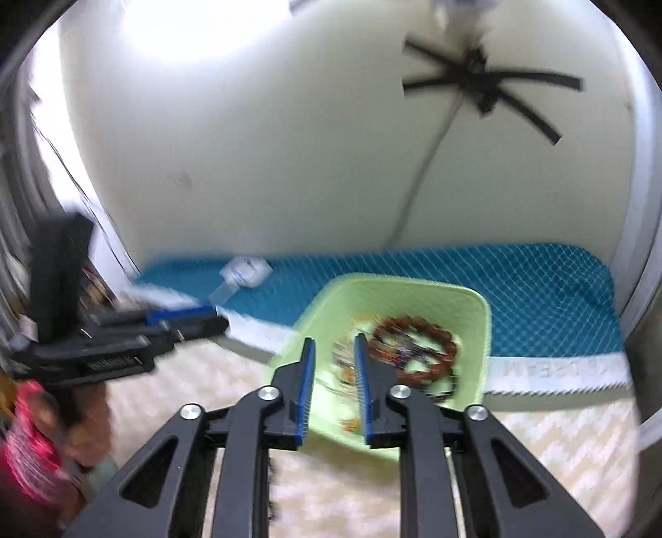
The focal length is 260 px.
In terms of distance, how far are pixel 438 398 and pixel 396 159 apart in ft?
0.852

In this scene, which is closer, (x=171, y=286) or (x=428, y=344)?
(x=428, y=344)

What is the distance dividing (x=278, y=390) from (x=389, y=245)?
322 mm

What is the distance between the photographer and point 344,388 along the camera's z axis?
24.6 centimetres

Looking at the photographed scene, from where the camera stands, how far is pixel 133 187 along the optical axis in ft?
1.582

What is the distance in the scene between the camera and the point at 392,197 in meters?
0.311

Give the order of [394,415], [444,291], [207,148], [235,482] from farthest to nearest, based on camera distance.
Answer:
1. [207,148]
2. [444,291]
3. [394,415]
4. [235,482]

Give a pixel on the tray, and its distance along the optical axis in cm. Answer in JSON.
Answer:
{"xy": [414, 285], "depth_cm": 25.9}

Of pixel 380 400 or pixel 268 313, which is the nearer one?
pixel 380 400

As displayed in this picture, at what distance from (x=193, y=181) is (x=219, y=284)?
21.4 cm

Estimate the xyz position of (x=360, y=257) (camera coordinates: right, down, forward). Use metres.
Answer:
(0.043, -0.039, 0.397)

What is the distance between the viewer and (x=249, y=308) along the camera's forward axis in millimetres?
401

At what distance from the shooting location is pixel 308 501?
0.139m

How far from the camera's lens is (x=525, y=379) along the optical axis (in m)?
0.184

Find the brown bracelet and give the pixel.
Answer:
(414,351)

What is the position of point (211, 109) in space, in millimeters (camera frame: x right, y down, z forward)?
(-191, -271, 301)

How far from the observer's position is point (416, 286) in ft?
0.845

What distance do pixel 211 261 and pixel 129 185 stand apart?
335 mm

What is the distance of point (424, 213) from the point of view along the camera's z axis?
310 mm
